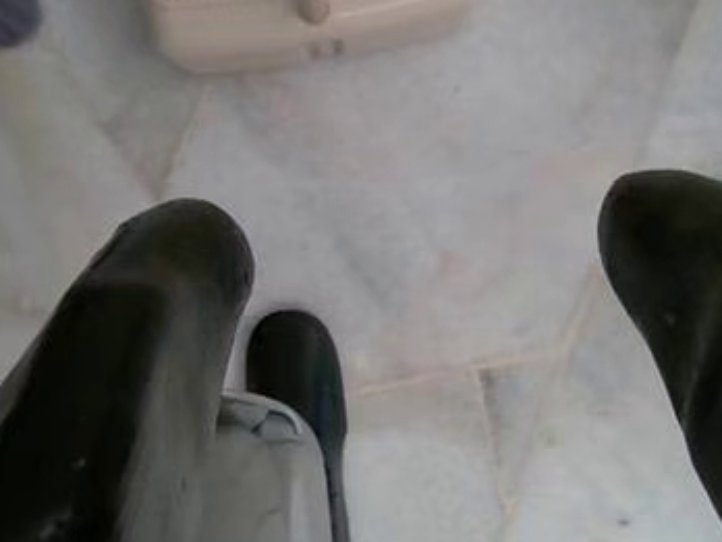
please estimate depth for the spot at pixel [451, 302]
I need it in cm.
About 65 centimetres.
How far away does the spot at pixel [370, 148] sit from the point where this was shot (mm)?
About 653 millimetres.
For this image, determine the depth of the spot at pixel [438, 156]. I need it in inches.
About 26 inches.
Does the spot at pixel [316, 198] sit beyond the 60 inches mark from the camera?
No.
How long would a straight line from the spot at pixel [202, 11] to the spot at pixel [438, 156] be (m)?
About 0.21 metres.
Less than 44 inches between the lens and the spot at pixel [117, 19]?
Yes.
